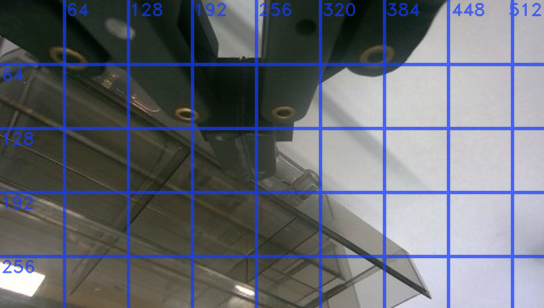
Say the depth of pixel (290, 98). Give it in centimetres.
6.9
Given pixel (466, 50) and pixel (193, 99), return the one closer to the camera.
pixel (193, 99)
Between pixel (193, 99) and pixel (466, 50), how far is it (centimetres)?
18.3
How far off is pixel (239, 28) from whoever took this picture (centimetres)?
16.2
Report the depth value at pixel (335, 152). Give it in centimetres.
21.5
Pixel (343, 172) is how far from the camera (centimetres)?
22.7
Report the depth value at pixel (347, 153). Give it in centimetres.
21.6
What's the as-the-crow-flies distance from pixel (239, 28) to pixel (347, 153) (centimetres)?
11.9
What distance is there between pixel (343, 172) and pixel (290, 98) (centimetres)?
16.9
